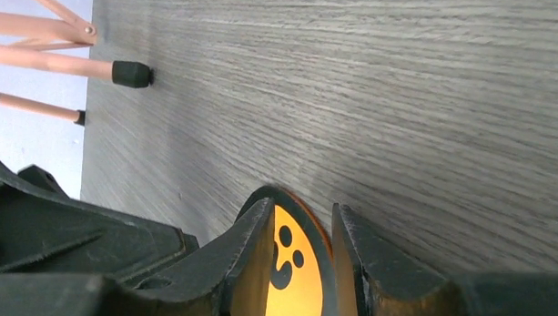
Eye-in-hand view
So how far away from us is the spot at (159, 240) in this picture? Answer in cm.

19.1 cm

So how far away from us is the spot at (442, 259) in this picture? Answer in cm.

11.8 cm

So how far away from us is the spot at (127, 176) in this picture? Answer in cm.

35.7 cm

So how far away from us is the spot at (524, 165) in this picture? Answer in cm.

9.9 cm

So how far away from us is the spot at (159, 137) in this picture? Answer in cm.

29.8 cm

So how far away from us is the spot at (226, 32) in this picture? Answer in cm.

22.0 cm

